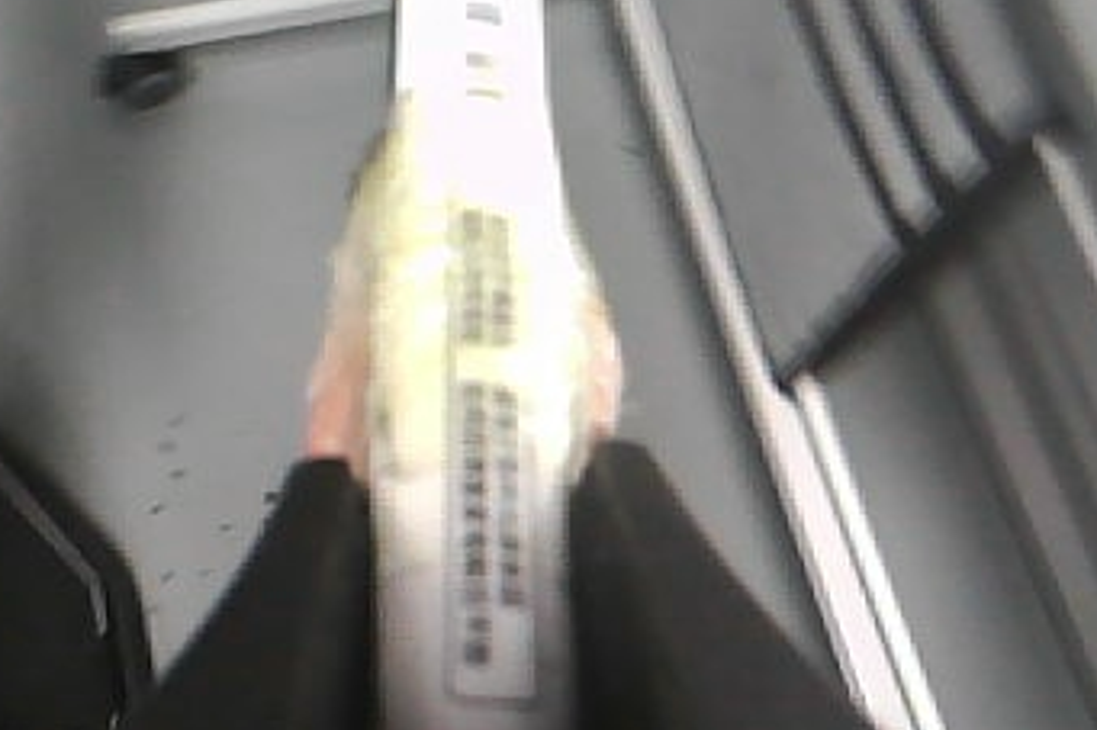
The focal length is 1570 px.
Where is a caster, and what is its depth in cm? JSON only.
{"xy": [139, 82], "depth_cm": 120.3}
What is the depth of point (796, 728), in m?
0.08
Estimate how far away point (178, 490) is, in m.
1.10
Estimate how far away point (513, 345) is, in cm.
11.7
